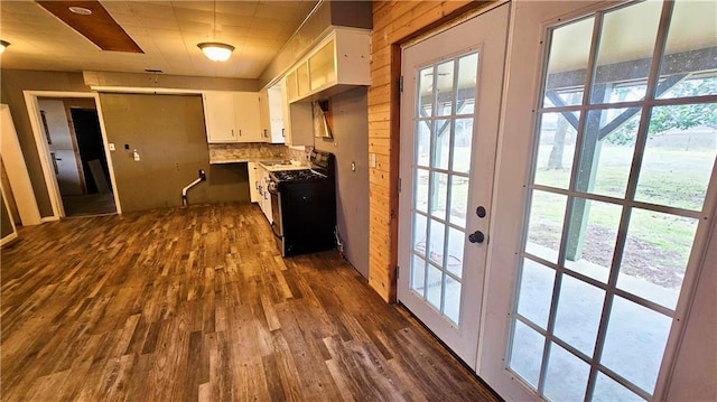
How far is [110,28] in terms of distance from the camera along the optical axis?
3.05m

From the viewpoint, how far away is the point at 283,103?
13.4ft

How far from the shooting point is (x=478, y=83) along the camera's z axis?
1538 mm

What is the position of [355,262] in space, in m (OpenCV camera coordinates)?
(-0.03, 0.65, 3.20)

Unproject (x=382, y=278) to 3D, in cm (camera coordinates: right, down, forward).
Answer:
(21, 67, 262)

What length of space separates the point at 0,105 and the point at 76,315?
168 inches

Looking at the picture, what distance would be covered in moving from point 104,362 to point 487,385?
236 cm

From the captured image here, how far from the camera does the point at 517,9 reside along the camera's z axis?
1300 millimetres

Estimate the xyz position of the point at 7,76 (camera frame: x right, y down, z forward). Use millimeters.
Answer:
(-5348, -1894, 4609)

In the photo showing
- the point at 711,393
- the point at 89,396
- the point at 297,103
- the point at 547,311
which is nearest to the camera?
the point at 711,393

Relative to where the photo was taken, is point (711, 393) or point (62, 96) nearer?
point (711, 393)

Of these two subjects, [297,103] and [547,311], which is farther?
[297,103]

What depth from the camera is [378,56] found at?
7.70 feet

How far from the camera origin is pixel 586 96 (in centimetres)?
110

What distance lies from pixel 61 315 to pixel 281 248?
6.27ft

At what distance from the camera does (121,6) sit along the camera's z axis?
2.50m

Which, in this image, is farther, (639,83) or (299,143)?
(299,143)

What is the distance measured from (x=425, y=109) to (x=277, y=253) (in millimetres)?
2498

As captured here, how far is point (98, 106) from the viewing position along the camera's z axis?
5.19 meters

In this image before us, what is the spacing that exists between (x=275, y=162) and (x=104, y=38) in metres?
2.62

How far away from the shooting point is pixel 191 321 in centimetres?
234

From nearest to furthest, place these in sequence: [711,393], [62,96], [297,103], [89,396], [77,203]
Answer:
[711,393], [89,396], [297,103], [62,96], [77,203]

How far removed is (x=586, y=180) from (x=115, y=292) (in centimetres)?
361
